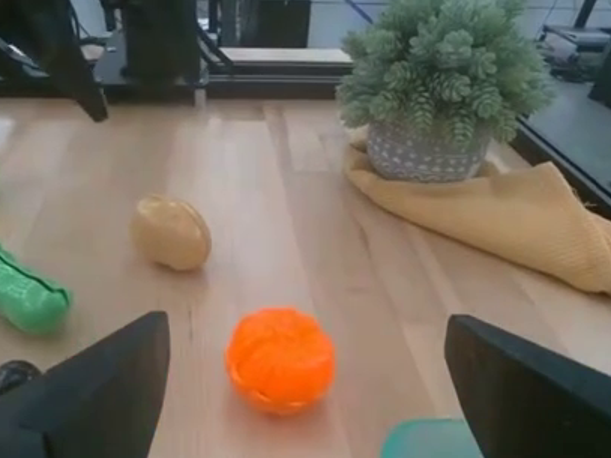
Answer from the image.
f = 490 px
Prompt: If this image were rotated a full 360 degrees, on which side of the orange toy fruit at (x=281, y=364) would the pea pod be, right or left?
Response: left

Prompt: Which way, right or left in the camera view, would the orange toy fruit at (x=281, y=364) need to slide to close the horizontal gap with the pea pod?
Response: left

